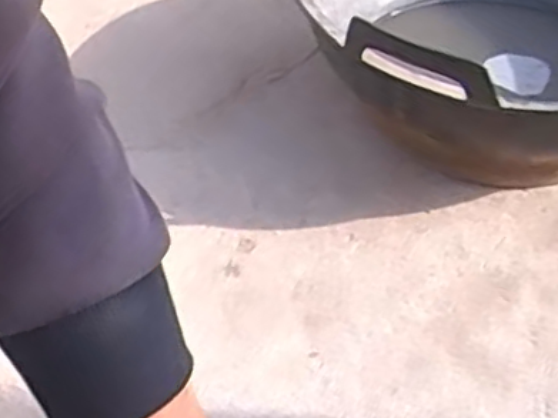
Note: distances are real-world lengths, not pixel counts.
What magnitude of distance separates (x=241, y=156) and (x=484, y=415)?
1.011 feet

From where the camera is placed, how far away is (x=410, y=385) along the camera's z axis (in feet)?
1.913

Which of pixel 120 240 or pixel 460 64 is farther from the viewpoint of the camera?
pixel 460 64

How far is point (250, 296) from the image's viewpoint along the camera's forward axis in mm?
638

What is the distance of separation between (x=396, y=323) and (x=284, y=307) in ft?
0.268

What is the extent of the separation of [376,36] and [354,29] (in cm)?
2.2

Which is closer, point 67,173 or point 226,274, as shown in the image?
point 67,173

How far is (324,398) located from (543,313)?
180 mm

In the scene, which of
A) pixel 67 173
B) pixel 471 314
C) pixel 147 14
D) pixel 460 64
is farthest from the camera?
pixel 147 14

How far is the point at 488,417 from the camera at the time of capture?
566 millimetres

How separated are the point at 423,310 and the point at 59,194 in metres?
0.372

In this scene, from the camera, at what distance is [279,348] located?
60.5cm

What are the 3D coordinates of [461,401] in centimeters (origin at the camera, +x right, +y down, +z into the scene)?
(12.2, 12.8, 57.6)

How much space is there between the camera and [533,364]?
0.599 meters

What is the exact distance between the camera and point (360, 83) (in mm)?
679

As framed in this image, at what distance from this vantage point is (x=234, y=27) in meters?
0.896

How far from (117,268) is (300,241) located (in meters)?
0.343

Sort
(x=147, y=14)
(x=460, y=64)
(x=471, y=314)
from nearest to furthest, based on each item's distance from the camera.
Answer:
1. (x=460, y=64)
2. (x=471, y=314)
3. (x=147, y=14)

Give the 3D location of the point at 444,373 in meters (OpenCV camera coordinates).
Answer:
(0.114, 0.112, 0.593)

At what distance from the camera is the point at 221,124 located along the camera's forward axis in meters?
0.779

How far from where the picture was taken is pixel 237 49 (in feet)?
2.843

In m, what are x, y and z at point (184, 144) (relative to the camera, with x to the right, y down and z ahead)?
(-0.083, -0.057, 0.750)

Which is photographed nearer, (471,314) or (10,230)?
(10,230)
